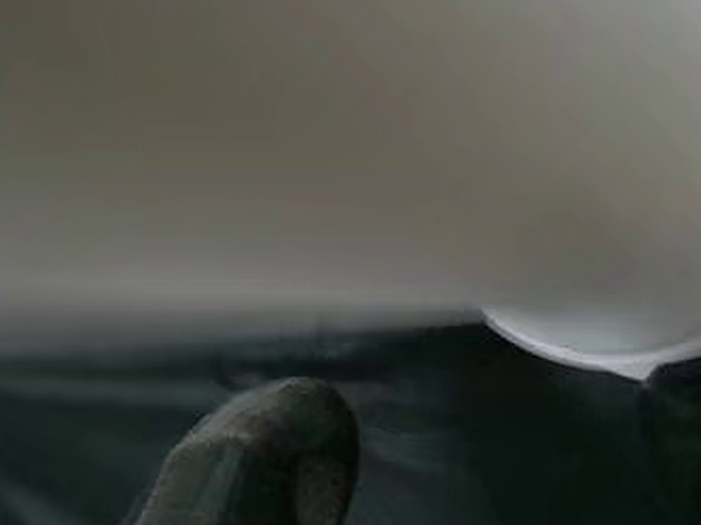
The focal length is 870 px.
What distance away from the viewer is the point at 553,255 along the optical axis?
77 mm

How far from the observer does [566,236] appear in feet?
0.25

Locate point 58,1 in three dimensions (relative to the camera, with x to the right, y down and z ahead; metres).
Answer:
(-0.020, -0.018, 0.060)

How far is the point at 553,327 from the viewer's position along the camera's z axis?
0.09 m

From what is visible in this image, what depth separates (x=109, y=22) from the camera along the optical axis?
6.2 cm

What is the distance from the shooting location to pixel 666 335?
0.300 ft

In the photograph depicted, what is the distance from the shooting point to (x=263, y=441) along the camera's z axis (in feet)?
0.25

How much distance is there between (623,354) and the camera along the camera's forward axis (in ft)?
0.31

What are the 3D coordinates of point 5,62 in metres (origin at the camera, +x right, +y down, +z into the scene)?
(-0.023, -0.013, 0.059)

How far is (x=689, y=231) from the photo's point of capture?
3.19 inches

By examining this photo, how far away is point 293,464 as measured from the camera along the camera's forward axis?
80 millimetres

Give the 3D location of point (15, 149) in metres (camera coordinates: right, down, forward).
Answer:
(-0.023, -0.008, 0.062)
